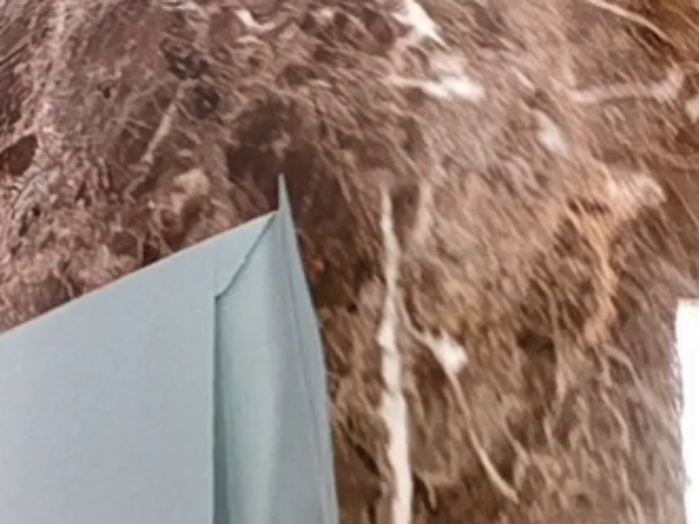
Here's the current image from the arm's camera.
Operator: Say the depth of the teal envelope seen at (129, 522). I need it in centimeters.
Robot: About 15.2 cm from the camera.
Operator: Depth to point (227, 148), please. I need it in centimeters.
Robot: About 20.6 cm from the camera.
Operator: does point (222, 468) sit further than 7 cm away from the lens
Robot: yes
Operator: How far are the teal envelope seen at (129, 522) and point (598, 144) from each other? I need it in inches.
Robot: That's roughly 6.0 in.
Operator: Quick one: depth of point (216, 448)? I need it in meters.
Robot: Estimated at 0.145 m.
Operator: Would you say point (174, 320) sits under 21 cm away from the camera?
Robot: yes
